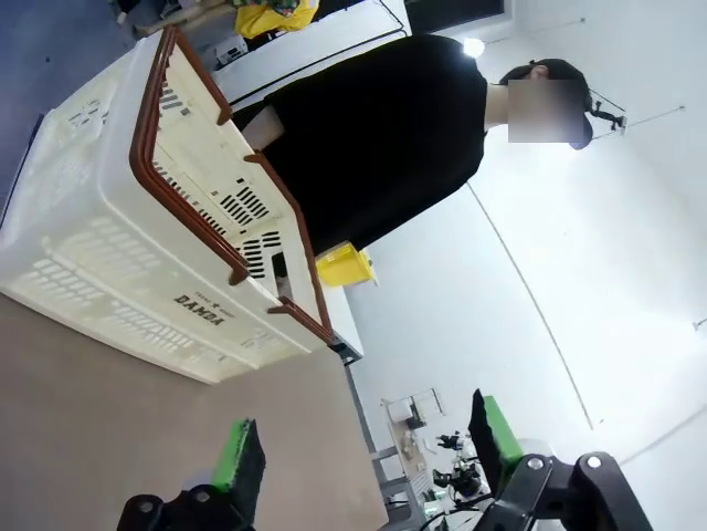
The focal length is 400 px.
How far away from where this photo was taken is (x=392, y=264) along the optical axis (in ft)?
13.90

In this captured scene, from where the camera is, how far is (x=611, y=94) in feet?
11.62

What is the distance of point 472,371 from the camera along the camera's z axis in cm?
363.6

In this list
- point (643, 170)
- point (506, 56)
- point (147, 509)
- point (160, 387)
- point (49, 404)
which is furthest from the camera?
point (506, 56)

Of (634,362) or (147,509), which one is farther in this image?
(634,362)

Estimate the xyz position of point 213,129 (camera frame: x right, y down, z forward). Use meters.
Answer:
(-0.167, -0.182, 0.465)

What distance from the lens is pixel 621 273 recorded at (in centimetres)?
329.9

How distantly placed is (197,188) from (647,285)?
4142 millimetres

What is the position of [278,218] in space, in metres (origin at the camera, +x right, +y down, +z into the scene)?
(-0.108, -0.090, 0.639)

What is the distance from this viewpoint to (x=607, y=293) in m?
3.31

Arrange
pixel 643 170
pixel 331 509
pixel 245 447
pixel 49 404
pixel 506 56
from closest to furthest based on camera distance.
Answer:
pixel 245 447 → pixel 49 404 → pixel 331 509 → pixel 643 170 → pixel 506 56

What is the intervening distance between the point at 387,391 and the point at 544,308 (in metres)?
1.75

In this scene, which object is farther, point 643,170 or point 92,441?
point 643,170

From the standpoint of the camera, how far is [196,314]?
0.39 meters

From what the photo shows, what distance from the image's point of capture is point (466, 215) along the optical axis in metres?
4.07

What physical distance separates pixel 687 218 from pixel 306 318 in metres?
4.62

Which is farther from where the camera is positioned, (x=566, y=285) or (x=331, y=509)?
(x=566, y=285)

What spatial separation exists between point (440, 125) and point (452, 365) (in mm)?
3156

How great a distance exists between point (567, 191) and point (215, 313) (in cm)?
423.9

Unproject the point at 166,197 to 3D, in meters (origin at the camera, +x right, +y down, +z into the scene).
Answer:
(-0.125, -0.053, 0.256)

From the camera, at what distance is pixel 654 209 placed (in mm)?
3311

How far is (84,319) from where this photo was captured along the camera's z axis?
35.5cm

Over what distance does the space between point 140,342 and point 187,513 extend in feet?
1.31
